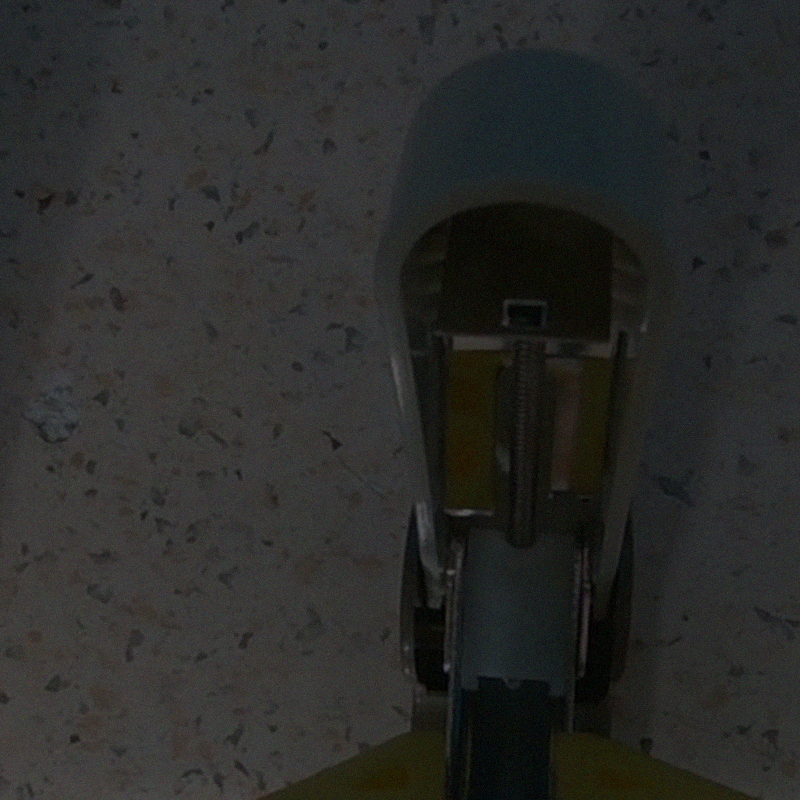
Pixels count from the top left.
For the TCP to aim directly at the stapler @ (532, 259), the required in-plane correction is 0.002 m right and 0.056 m up.
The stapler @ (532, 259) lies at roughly 0.070 m from the camera.
